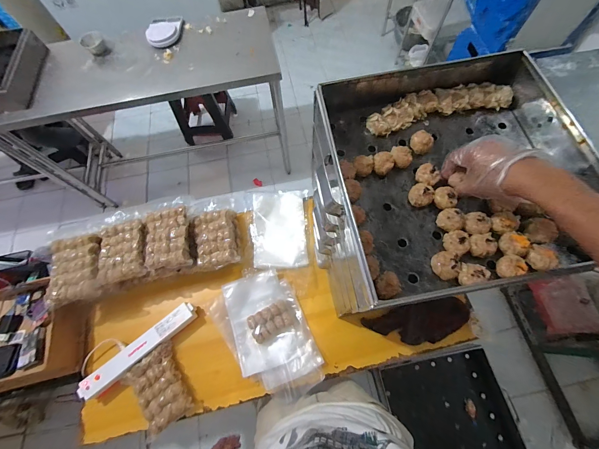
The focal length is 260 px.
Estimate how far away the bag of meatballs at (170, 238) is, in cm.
79.6
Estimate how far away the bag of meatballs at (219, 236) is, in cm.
85.1
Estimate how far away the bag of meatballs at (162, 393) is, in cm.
73.9
